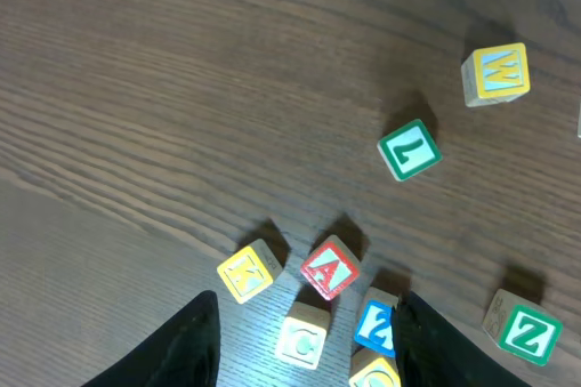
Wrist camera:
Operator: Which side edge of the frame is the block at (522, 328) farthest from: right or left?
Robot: left
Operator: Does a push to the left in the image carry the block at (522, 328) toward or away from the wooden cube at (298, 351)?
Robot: toward
